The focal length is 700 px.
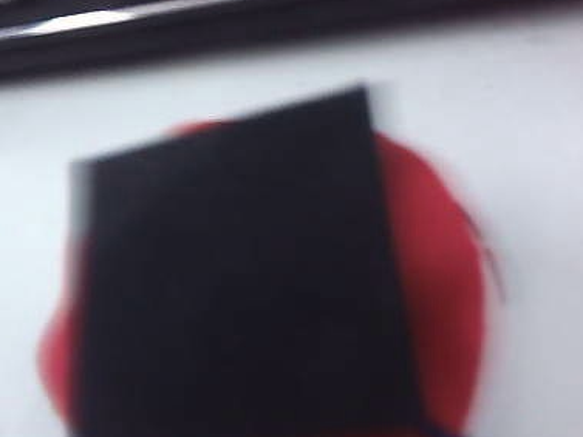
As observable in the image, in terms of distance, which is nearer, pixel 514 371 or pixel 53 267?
pixel 514 371

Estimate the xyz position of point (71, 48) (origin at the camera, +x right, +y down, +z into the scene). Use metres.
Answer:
(-0.050, -0.038, 0.156)

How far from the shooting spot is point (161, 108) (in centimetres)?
16.1

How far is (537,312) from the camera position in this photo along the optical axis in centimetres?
12.0

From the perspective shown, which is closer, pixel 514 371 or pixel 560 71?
pixel 514 371

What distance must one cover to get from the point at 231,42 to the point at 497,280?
76 mm

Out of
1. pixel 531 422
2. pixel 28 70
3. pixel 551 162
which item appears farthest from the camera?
pixel 28 70

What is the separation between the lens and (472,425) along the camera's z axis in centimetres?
11.3

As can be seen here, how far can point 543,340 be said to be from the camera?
0.384 ft

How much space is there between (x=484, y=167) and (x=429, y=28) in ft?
0.123

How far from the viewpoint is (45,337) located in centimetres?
13.6

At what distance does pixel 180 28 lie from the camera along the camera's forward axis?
0.491 ft

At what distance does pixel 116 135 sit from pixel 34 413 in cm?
6.5

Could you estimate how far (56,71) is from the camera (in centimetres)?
17.5

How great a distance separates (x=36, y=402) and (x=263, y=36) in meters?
0.089

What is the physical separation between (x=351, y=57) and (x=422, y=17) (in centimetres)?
1.7

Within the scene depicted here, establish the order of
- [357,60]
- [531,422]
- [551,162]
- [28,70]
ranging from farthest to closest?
1. [28,70]
2. [357,60]
3. [551,162]
4. [531,422]

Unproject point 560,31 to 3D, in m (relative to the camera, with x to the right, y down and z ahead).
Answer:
(0.053, -0.037, 0.147)

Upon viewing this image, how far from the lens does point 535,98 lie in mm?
141

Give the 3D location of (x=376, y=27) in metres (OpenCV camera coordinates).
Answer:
(0.019, -0.042, 0.159)

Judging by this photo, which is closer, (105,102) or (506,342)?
(506,342)

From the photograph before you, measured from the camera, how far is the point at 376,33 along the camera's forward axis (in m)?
0.158

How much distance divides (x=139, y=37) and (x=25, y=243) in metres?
0.052
